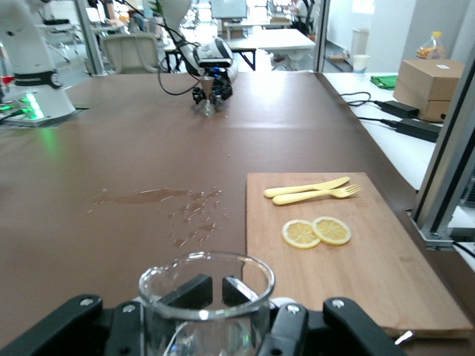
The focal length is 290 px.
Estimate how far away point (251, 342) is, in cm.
9.0
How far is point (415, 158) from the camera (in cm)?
66.8
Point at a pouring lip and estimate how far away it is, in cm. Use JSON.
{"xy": [164, 309], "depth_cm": 10.3}
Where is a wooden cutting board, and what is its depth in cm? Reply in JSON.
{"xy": [380, 270], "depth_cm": 36.9}
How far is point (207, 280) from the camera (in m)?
0.142
